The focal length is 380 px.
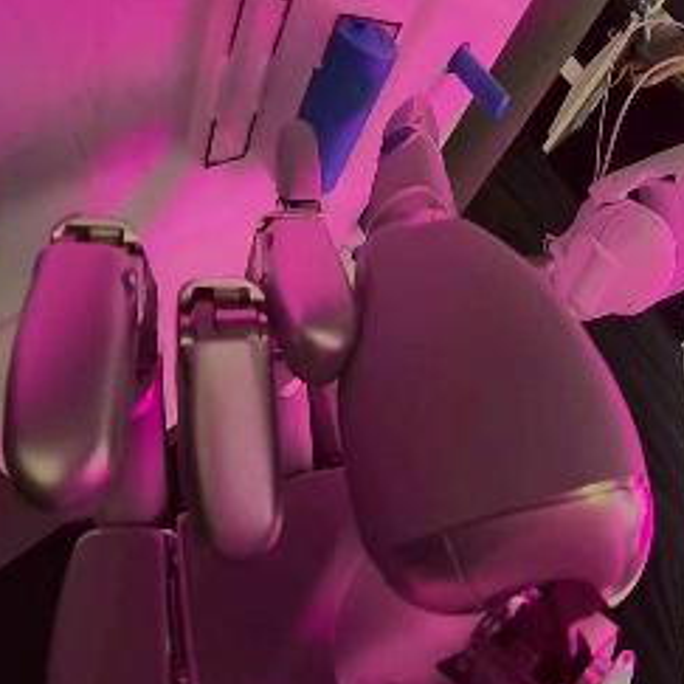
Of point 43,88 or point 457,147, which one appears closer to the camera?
point 43,88

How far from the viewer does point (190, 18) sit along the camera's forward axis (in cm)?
8.7

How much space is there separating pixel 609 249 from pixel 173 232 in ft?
1.076

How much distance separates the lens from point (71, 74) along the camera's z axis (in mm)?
75

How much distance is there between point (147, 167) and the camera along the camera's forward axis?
11.8cm

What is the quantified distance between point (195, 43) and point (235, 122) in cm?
2.7

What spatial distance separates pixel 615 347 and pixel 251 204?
205.4 centimetres

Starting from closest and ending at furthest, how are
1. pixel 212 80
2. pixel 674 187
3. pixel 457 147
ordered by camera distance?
1. pixel 212 80
2. pixel 674 187
3. pixel 457 147

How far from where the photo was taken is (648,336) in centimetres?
195.5

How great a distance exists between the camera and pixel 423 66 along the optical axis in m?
0.187

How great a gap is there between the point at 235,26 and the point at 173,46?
0.80 inches

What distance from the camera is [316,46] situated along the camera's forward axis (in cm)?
11.2

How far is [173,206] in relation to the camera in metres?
0.143

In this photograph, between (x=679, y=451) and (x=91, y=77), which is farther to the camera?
(x=679, y=451)

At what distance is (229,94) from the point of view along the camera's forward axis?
0.353 ft

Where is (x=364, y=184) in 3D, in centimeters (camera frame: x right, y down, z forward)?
(1.6, -8.9, 25.7)

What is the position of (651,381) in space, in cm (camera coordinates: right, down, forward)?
(176.0, 27.2, 174.5)

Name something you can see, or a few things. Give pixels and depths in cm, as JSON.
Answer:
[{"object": "blue block", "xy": [344, 97], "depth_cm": 12.3}]
